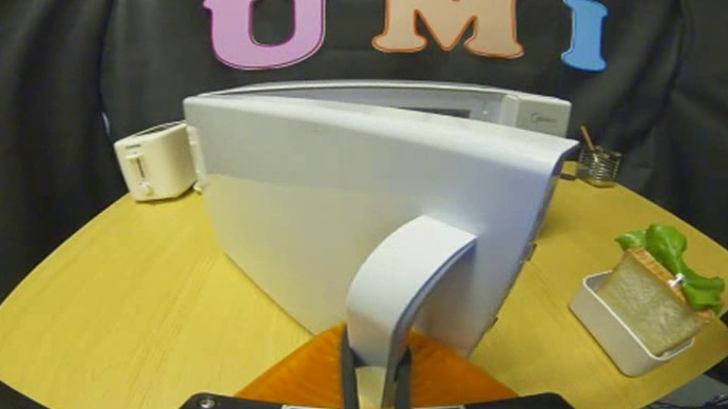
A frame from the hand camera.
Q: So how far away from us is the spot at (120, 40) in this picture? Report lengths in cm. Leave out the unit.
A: 56
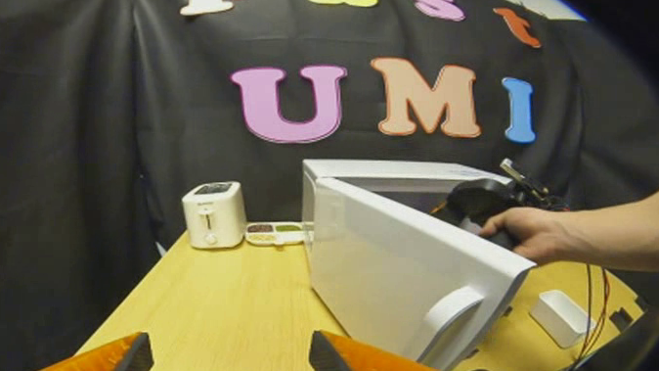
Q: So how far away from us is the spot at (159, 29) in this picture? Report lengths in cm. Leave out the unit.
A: 70
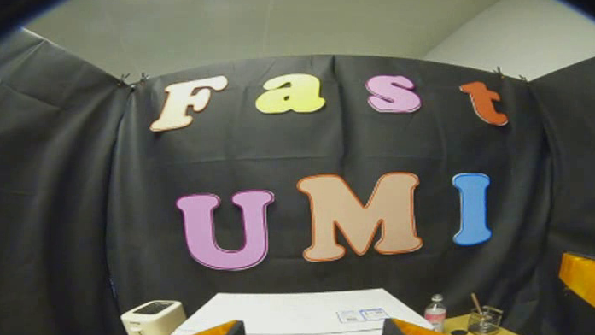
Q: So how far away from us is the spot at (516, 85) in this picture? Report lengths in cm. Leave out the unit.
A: 73
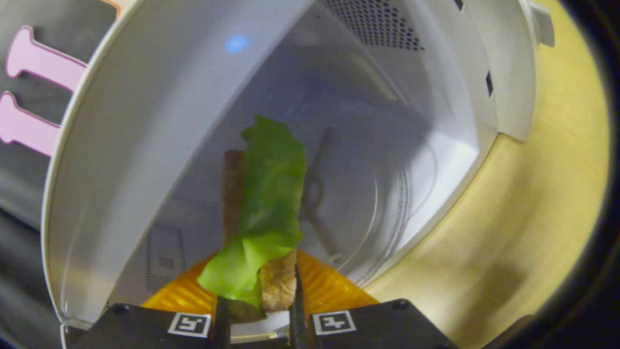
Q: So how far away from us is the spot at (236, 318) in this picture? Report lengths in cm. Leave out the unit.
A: 9
